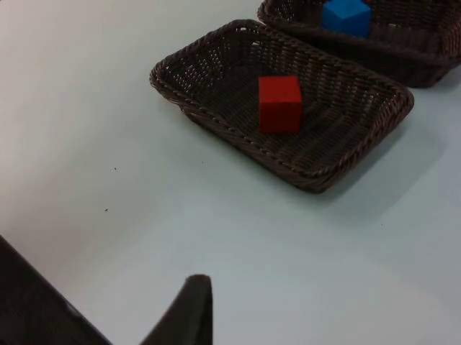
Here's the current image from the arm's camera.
width (the red cube at (281,102)): 49 mm
the blue cube at (348,17) depth estimate: 613 mm
